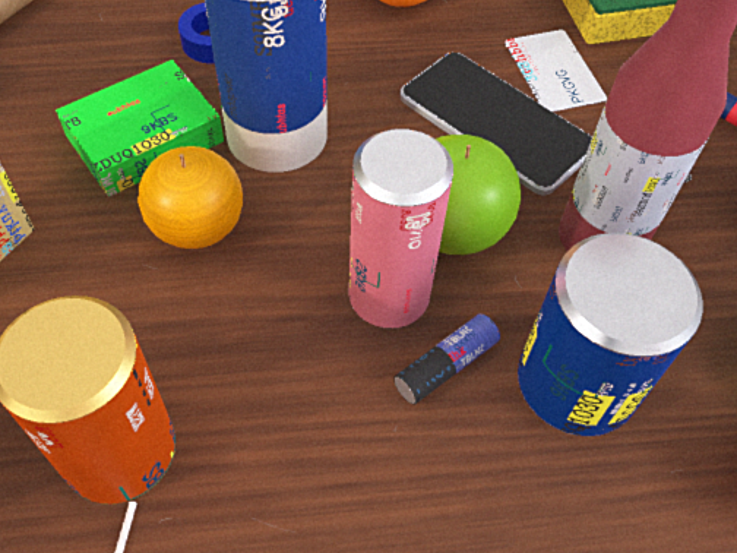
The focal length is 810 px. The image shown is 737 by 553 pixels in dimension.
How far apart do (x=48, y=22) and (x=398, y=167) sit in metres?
0.41

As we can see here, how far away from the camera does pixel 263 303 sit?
1.728 ft

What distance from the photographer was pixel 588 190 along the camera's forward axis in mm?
508

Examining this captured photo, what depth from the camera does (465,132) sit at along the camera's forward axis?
60.6 cm

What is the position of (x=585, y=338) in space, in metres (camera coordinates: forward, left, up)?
(0.401, -0.107, -0.031)

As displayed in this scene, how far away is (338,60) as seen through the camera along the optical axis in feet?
2.15

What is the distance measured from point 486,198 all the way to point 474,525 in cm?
19.4

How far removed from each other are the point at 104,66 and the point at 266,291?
256mm

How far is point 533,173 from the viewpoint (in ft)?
1.92

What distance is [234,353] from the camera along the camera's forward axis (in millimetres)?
506

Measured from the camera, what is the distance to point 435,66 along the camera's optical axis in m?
0.64

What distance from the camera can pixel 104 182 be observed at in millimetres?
557

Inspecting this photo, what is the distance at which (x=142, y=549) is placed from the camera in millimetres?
438

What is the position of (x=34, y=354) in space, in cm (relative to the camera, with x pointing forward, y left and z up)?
(36.5, 15.3, -3.6)

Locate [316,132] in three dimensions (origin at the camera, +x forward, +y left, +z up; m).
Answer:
(0.578, 0.037, 0.103)

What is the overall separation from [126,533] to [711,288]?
0.40 m
